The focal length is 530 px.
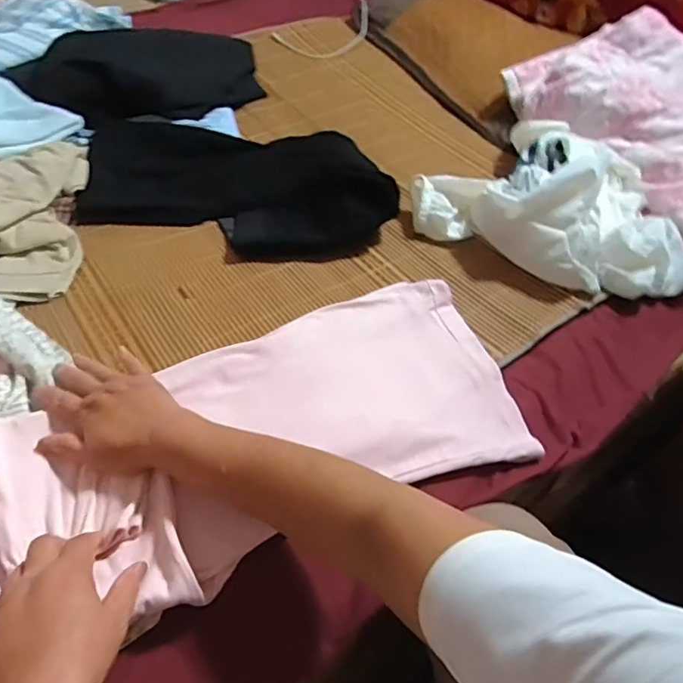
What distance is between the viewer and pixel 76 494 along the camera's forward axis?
475mm

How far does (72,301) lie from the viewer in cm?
64.8

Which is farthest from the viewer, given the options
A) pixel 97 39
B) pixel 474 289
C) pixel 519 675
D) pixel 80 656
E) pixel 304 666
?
pixel 97 39

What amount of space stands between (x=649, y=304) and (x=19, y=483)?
0.755 meters

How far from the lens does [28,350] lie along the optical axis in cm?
56.4

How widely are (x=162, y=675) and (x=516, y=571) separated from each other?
0.293 metres

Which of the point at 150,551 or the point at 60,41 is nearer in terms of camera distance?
the point at 150,551

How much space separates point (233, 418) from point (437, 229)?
410mm

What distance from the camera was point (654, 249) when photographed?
26.92 inches

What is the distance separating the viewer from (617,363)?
64.6 centimetres

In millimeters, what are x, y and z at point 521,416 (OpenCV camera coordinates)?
(201, 84, 586)

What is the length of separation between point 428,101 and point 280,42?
14.80 inches

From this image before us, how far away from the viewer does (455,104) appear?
1049mm

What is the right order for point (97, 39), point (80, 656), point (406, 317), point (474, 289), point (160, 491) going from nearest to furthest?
point (80, 656)
point (160, 491)
point (406, 317)
point (474, 289)
point (97, 39)

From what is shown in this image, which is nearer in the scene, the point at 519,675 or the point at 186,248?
the point at 519,675

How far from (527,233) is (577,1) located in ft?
2.418

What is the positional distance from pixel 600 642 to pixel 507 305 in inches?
19.90

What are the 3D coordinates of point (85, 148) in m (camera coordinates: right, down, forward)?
(-0.407, -0.306, 0.845)

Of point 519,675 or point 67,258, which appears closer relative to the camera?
point 519,675

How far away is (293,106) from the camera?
3.447 ft

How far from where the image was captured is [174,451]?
45.0 centimetres

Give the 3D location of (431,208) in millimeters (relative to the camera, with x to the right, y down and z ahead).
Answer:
(129, -192, 769)

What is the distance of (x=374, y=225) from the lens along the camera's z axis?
0.767 m
